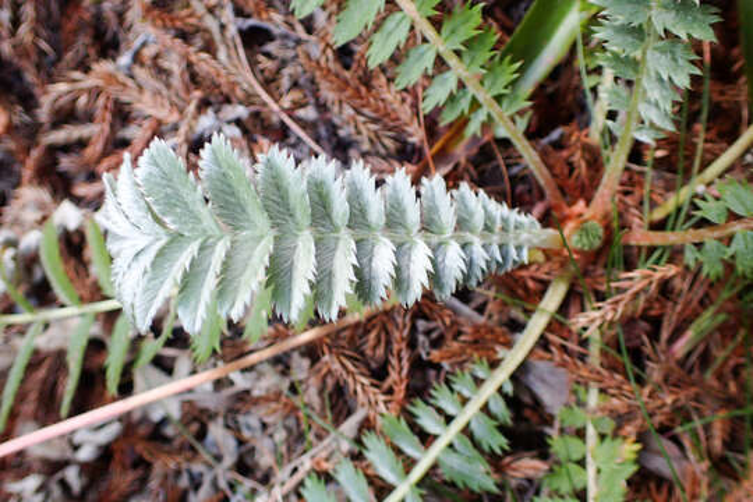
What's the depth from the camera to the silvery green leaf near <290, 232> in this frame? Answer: approx. 17.3 cm
